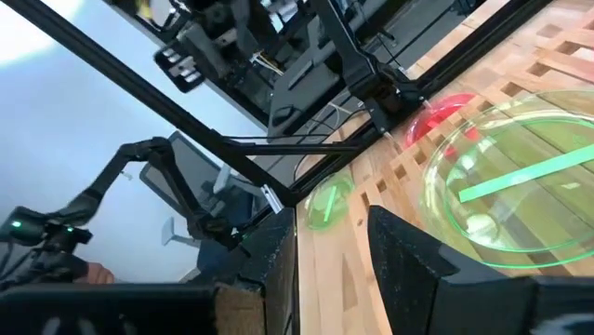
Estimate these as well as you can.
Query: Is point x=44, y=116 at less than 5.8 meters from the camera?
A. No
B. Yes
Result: B. Yes
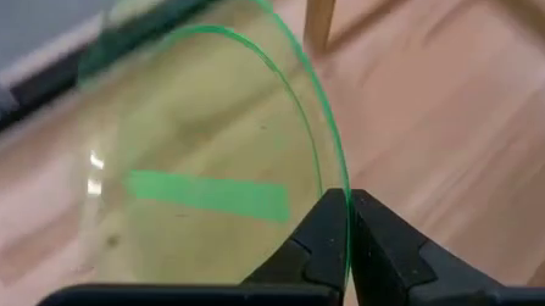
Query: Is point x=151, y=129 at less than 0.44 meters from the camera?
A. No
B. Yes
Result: B. Yes
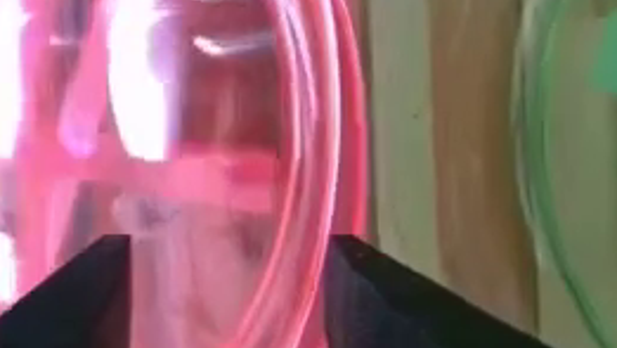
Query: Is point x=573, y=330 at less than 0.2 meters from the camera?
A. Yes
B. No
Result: A. Yes
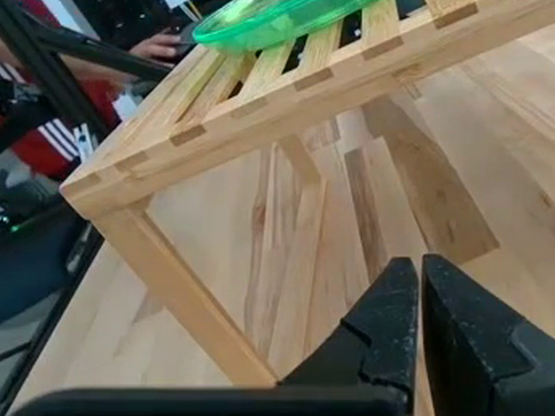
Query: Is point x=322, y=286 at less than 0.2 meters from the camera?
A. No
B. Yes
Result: A. No
